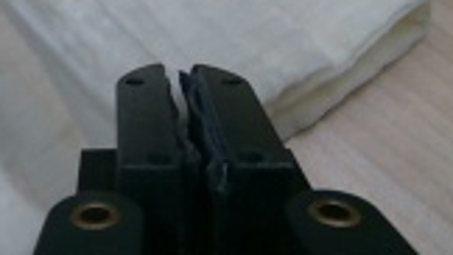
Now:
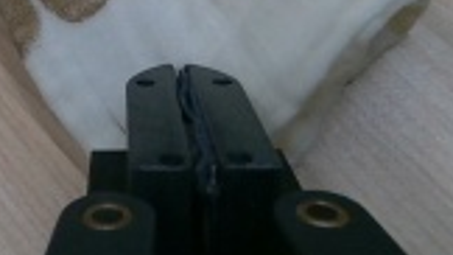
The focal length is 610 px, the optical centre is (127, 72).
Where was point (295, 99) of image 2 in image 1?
hidden
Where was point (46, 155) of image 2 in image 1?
hidden
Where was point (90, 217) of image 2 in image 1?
on the gripper
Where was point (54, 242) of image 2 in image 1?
on the gripper
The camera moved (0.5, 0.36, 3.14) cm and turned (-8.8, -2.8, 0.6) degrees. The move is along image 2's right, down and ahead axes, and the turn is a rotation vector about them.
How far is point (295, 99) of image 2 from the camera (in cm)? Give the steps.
In image 1: hidden, so can't triangulate
Depth by eye ≈ 9.8 cm
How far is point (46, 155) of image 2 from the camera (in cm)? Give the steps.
In image 1: hidden, so can't triangulate
Depth by eye ≈ 11.8 cm
